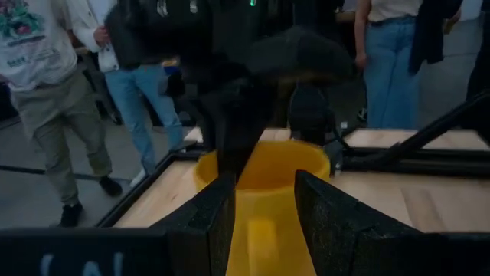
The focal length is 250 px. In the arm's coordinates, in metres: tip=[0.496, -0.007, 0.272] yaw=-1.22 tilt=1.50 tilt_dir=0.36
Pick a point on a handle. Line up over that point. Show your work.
Handle: pixel (262, 244)
Where the gripper would land: (274, 236)
Offset right in the image ≈ -0.005 m
Offset up in the image ≈ -0.003 m
Image right, in the arm's axes = (cos(yaw), sin(yaw)) = (cos(-1.22), sin(-1.22)) = (0.344, -0.939)
Image up, in the arm's axes = (-sin(yaw), cos(yaw)) = (0.939, 0.344)
Move = offset right × image right + offset up × image up = -0.005 × (0.344, -0.939) + (-0.003) × (0.939, 0.344) = (-0.005, 0.004) m
New position = tip + move = (0.496, -0.007) + (-0.005, 0.004) = (0.491, -0.003) m
Length of the move = √((-0.005)² + 0.004²) = 0.006 m
Lined up before the move (within 0.02 m)? 0.006 < 0.02, so yes
